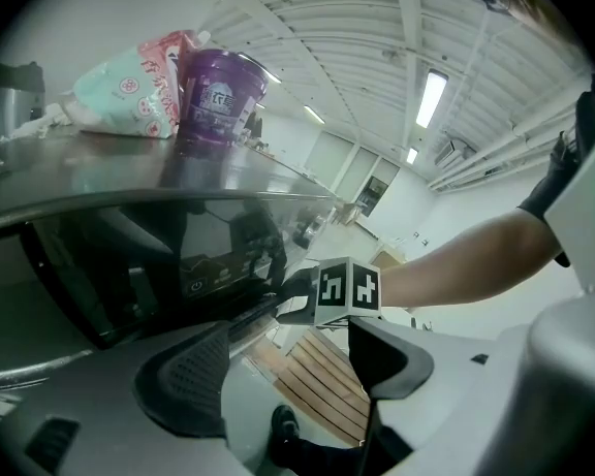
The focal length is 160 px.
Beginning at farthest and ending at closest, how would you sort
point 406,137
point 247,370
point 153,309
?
point 406,137, point 247,370, point 153,309

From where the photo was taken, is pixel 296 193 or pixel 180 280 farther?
pixel 296 193

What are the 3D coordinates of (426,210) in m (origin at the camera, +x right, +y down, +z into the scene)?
(3.627, -0.820, 3.727)

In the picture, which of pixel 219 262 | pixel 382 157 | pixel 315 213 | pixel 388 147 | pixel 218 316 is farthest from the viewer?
pixel 382 157

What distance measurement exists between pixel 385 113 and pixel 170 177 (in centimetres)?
374.1

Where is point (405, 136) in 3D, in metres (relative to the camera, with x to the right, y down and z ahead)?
(2.222, -2.091, 2.574)

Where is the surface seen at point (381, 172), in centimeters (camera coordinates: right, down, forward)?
(257.8, -200.5, 432.8)

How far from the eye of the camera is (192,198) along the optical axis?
0.251ft

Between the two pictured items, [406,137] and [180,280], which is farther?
[406,137]

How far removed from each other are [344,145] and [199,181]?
5.659m

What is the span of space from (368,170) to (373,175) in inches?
8.10

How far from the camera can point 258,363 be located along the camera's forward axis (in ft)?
2.073

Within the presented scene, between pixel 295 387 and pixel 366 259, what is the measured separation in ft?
9.723

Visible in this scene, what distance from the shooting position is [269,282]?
23.3cm

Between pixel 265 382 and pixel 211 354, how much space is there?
2.719 ft

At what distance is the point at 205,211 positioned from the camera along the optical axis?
8.7 cm

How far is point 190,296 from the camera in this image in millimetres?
107

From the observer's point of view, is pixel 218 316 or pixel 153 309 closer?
pixel 153 309

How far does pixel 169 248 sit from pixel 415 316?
2265 mm

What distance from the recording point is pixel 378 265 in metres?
2.187

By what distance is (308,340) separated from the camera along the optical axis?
3.386 feet

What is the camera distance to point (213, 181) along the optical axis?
9.9cm

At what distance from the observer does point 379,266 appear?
218.1 centimetres
